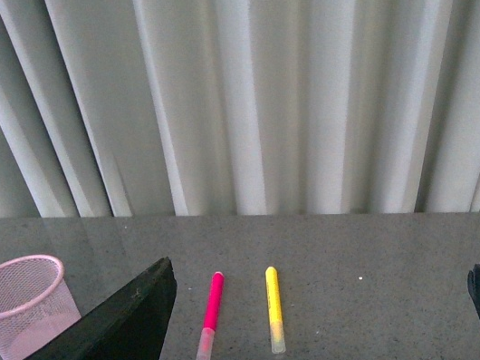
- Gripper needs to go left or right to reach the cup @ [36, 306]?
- The cup @ [36, 306]? left.
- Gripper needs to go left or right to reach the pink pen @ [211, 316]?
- The pink pen @ [211, 316]? left.
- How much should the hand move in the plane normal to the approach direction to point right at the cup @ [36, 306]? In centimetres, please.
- Shift 25.5cm left and 20.5cm down.
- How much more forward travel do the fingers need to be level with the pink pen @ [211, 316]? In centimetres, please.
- That'd be 22.7cm.
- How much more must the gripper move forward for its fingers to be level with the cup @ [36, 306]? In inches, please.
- Approximately 6.6in.
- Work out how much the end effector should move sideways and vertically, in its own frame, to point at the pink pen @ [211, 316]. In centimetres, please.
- Move 10.2cm left and 28.5cm down.
